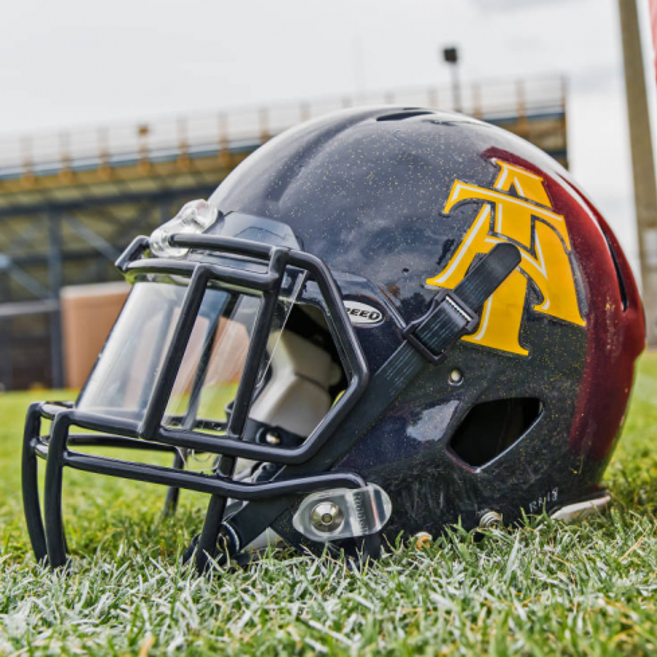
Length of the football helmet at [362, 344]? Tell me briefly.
Around 32.0 cm, longest side.
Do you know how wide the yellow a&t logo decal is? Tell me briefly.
The yellow a&t logo decal: about 7.8 cm.
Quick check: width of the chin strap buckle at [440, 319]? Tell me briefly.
About 2.1 cm, judging by the image.
